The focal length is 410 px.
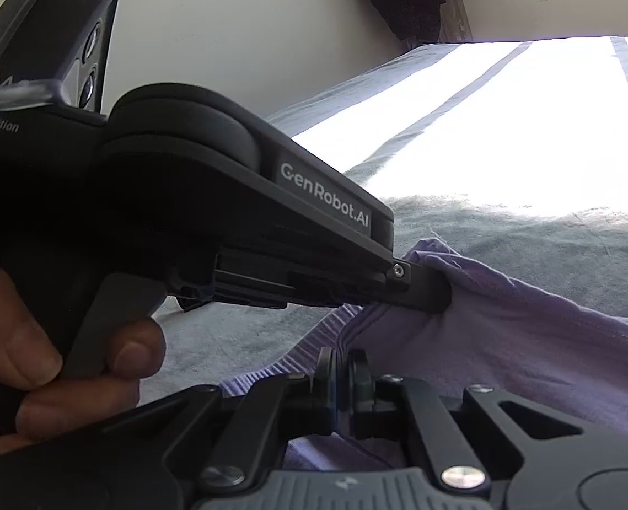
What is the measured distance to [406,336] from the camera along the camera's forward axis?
0.572 ft

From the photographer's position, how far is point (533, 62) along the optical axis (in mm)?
841

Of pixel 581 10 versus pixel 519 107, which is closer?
pixel 519 107

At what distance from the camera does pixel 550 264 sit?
0.228m

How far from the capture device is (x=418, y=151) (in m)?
0.486

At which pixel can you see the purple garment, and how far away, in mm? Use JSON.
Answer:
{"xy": [586, 388], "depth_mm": 127}

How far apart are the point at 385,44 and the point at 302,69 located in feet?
2.218

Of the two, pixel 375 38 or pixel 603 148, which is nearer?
pixel 603 148

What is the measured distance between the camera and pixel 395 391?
3.75 inches

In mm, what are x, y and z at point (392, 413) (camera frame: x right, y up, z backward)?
(18, -37, -90)

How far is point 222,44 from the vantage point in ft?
5.380

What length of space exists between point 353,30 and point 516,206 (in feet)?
7.204

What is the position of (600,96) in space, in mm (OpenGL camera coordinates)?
(429, 244, -478)

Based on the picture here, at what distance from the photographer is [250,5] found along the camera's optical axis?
1.689 meters

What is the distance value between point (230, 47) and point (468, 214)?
1.703 meters

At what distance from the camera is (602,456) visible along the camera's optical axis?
51 mm

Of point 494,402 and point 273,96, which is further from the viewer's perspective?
point 273,96

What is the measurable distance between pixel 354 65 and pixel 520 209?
2113 mm
